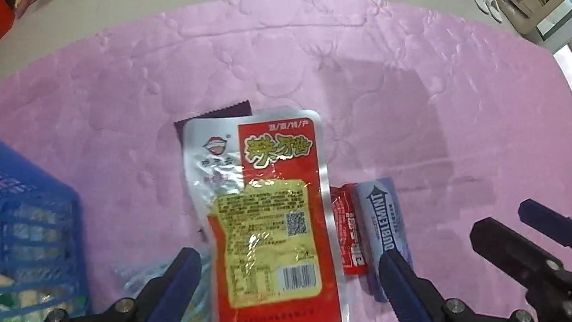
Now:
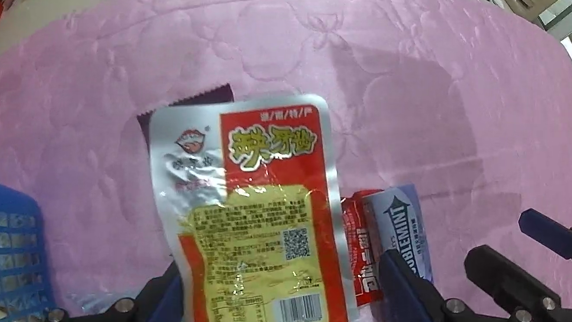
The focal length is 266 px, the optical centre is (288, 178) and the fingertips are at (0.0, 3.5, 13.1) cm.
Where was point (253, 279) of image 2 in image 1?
[263, 251]
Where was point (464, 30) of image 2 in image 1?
[446, 49]
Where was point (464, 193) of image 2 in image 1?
[440, 187]
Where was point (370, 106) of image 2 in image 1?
[357, 117]
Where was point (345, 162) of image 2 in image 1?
[336, 162]
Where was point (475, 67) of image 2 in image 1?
[454, 81]
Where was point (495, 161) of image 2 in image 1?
[469, 161]
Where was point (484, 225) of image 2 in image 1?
[459, 213]
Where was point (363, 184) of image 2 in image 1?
[351, 179]
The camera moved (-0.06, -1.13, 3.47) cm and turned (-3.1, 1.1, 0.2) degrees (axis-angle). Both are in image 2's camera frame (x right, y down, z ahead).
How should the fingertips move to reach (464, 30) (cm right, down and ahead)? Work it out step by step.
Same point in image 1: (446, 49)
Lens distortion: too large to triangulate
Depth by eye ≈ 15.7 cm
Right of the camera ≈ 14.4 cm
Down from the camera ≈ -12.1 cm
From the fingertips = (right, down, depth) - fingertips = (14.4, -12.1, 15.7) - (0.0, 3.5, 13.1) = (14.4, -15.6, 2.6) cm
Between the fingers? no
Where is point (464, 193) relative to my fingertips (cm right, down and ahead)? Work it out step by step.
Same point in image 1: (440, 187)
Lens distortion: too large to triangulate
Depth by eye ≈ 13.0 cm
Right of the camera ≈ 10.2 cm
Down from the camera ≈ 0.9 cm
From the fingertips = (right, down, depth) - fingertips = (10.2, 0.9, 13.0) - (0.0, 3.5, 13.1) = (10.2, -2.6, -0.1) cm
Between the fingers? no
